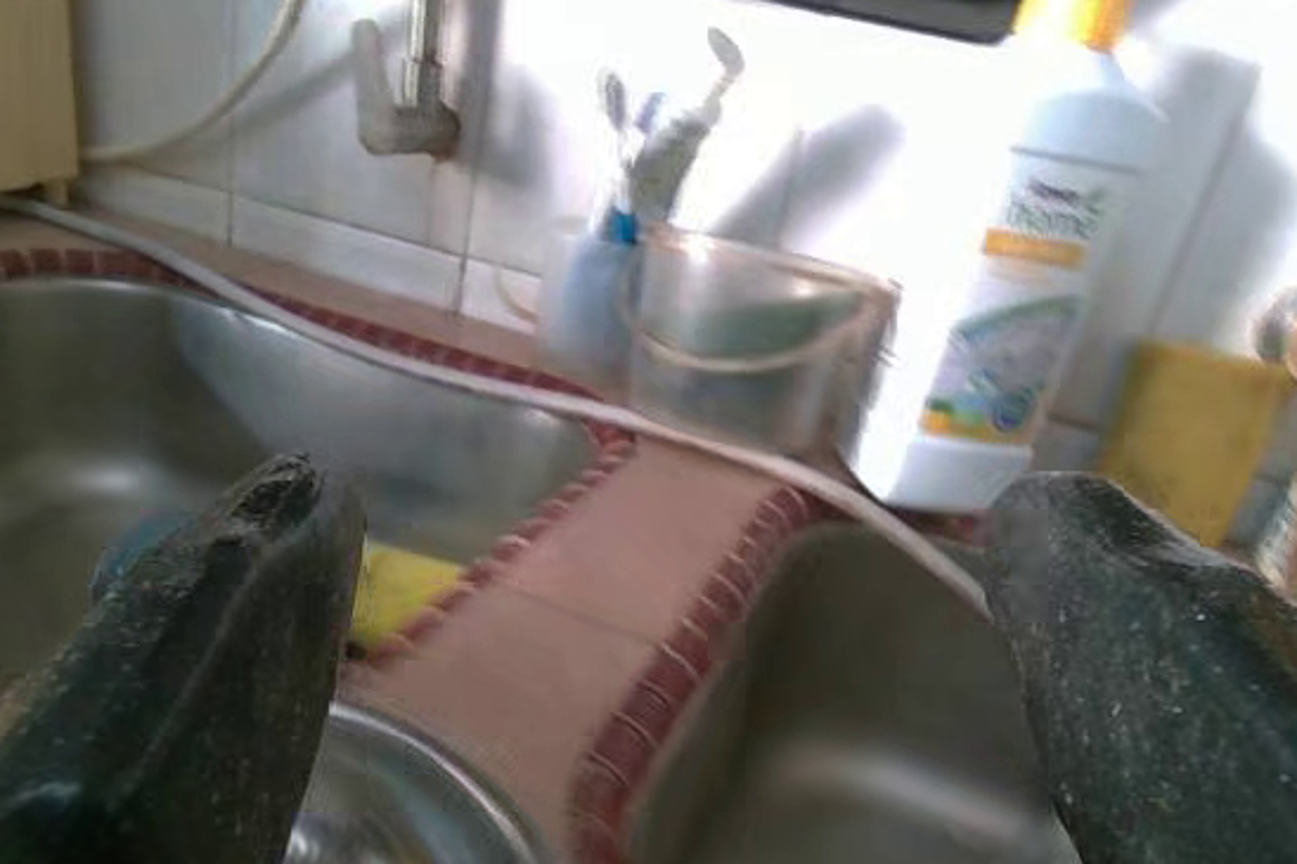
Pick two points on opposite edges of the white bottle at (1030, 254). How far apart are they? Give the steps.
Real size ≈ 7.1 cm
Endpoints: (935, 216), (1093, 280)
Size in pixels = sqrt((1093 - 935)^2 + (280 - 216)^2) = 170 px
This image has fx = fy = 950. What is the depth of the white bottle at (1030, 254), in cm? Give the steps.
Depth = focal length * real size / size in pixels = 950 * 7.1 / 170 = 39.7 cm
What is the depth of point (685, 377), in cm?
43.8
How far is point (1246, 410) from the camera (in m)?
0.428
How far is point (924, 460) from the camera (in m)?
0.426
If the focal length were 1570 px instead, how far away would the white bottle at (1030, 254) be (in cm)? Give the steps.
Depth = focal length * real size / size in pixels = 1570 * 7.1 / 170 = 65.6 cm
